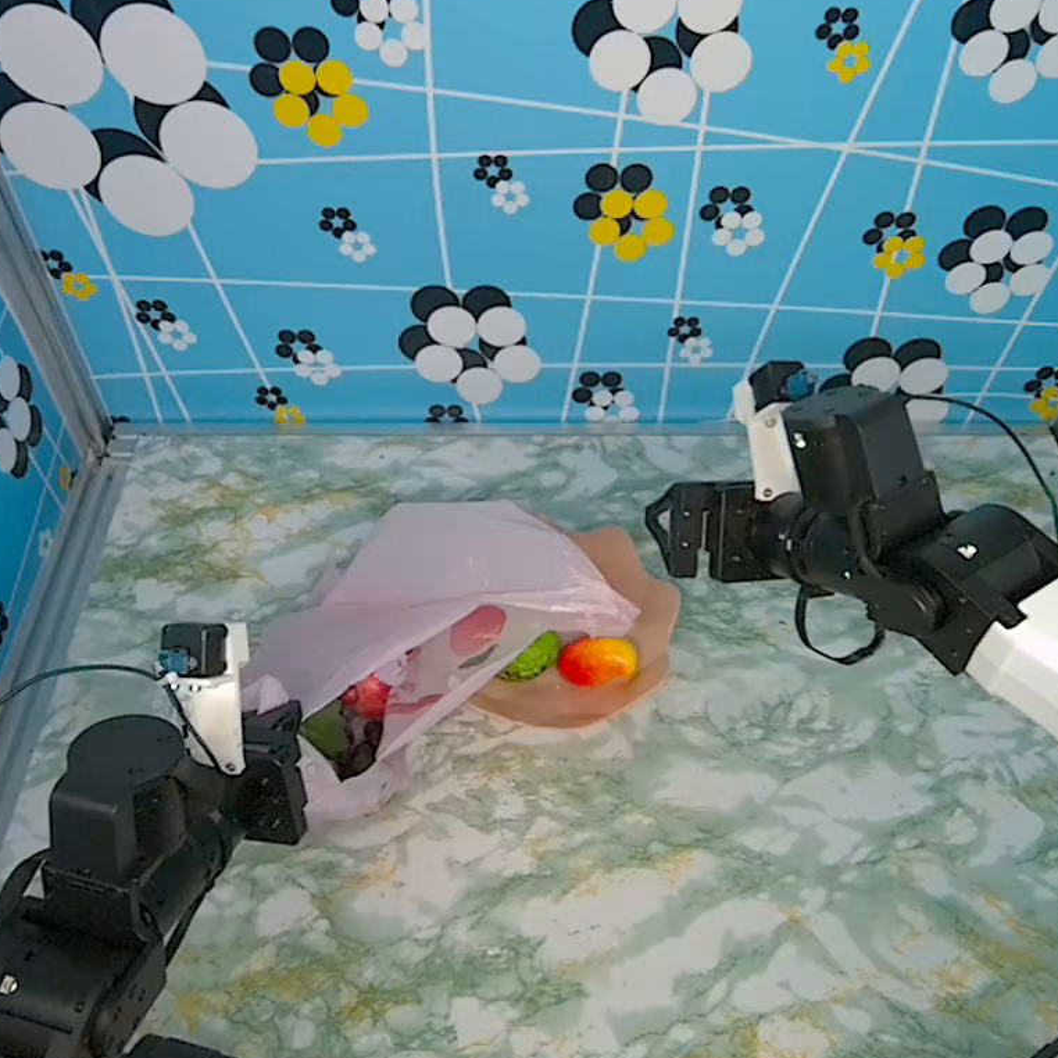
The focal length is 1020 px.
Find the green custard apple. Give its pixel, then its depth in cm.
(540, 653), 96.4 cm
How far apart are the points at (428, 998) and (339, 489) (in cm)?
56.6
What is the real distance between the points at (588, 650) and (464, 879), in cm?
23.6
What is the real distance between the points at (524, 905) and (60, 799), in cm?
48.2
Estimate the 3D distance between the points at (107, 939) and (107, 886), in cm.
2.5
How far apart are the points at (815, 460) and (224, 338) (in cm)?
79.9
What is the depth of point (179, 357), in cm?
119.2
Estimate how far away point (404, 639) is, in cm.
81.2
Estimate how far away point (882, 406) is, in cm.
56.6
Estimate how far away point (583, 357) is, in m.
1.20
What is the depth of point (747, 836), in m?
0.92
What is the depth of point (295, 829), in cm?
63.1
